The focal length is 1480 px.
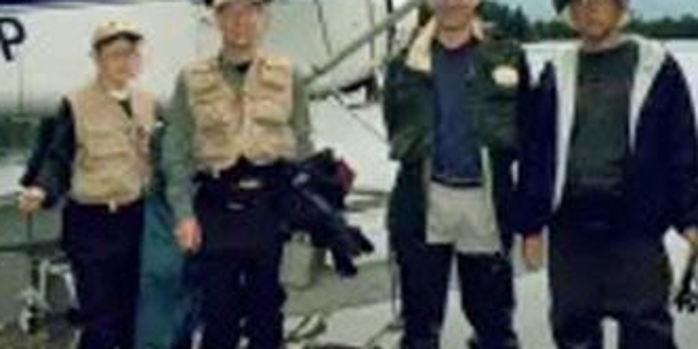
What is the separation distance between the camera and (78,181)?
4778 millimetres

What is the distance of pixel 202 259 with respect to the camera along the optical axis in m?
4.74

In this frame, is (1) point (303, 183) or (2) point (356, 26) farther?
(2) point (356, 26)

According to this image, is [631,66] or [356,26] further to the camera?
[356,26]

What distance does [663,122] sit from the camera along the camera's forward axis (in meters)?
4.44

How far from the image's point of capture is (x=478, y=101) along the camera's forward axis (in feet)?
15.1

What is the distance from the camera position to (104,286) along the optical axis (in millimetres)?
4770

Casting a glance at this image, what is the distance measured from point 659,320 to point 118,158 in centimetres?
177

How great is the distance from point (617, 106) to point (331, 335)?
4310mm

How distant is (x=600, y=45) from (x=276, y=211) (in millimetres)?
1132

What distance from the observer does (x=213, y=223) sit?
15.4 feet

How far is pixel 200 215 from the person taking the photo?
15.5 feet

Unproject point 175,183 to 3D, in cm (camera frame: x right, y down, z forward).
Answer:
(-54, 3, 464)

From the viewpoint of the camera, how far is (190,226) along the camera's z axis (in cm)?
462

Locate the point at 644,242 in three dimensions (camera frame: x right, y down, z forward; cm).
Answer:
(89, 21, 449)

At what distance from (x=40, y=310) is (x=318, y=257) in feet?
7.56

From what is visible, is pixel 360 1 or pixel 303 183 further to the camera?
pixel 360 1

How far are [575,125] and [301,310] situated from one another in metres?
3.32

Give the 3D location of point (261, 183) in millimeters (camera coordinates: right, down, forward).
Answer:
(-275, 30, 4677)

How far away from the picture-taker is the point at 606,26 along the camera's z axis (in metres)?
4.50

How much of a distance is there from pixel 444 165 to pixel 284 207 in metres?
0.53
